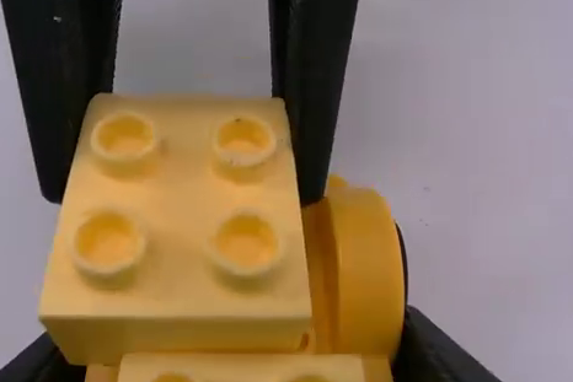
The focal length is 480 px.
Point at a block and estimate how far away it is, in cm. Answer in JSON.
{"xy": [177, 256], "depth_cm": 6.2}
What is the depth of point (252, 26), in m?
0.178
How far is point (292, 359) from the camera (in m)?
0.062
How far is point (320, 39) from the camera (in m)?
0.071
